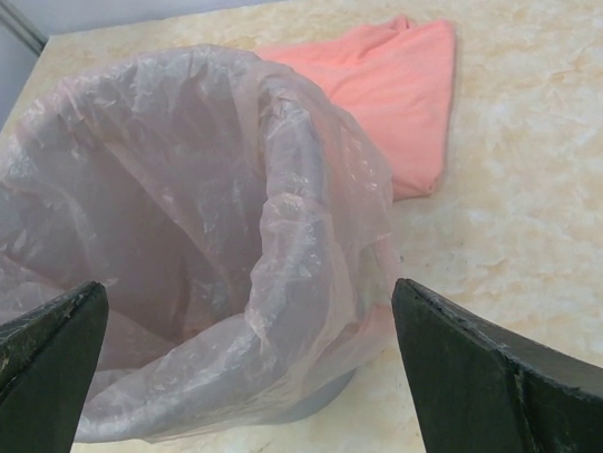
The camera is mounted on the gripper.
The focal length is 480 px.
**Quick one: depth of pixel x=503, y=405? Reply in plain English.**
The distance from the camera to pixel x=503, y=405 is 8.7 cm.

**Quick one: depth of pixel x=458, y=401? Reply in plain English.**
The distance from the camera to pixel x=458, y=401 is 10.5 cm.

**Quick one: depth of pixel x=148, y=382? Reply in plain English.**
The distance from the camera to pixel x=148, y=382 is 22.1 cm.

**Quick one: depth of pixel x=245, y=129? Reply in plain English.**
The distance from the camera to pixel x=245, y=129 is 31.7 cm.

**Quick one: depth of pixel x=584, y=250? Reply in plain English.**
The distance from the camera to pixel x=584, y=250 is 45.1 cm.

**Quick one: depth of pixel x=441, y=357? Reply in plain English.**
The distance from the camera to pixel x=441, y=357 is 11.4 cm.

